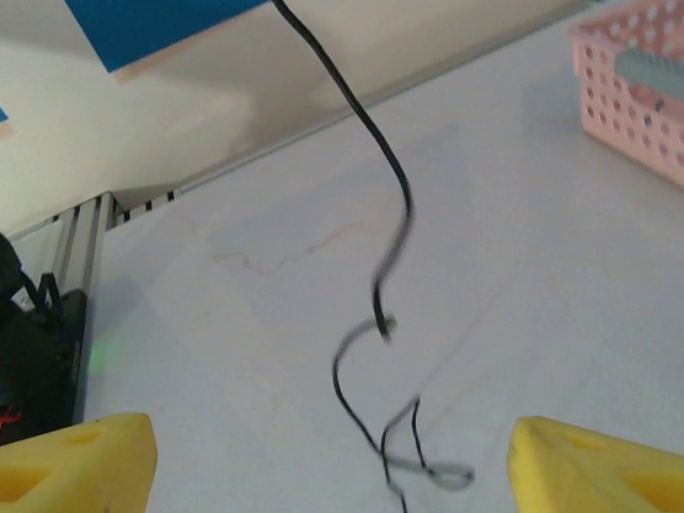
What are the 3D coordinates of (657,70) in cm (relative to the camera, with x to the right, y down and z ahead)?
(17.8, -10.5, 27.9)

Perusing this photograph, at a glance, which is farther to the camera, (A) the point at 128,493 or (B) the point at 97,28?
(B) the point at 97,28

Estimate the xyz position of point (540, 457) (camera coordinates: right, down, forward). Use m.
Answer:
(0.034, 0.034, 0.083)

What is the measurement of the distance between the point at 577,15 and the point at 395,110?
0.840ft

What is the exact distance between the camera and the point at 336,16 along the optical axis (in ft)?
1.951

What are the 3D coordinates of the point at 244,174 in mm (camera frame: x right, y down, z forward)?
(-108, -91, 532)

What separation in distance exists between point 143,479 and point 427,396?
193mm

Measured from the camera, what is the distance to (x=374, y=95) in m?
0.666

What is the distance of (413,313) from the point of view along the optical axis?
12.09 inches

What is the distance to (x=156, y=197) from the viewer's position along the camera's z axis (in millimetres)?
597

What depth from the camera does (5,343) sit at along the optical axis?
0.310 m

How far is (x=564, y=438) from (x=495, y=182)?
0.327 metres

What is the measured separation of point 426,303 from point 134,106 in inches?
17.63

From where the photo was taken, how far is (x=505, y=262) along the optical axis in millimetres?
317

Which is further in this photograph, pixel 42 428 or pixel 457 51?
pixel 457 51

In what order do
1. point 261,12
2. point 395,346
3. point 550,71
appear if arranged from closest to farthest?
point 395,346 < point 550,71 < point 261,12

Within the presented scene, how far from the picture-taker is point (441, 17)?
0.640 m

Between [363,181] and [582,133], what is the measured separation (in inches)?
7.24

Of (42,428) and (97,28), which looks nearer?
(42,428)

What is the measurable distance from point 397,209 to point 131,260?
264mm

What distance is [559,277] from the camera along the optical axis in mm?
294

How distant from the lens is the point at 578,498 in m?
0.071

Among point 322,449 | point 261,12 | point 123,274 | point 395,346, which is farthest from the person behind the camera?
point 261,12
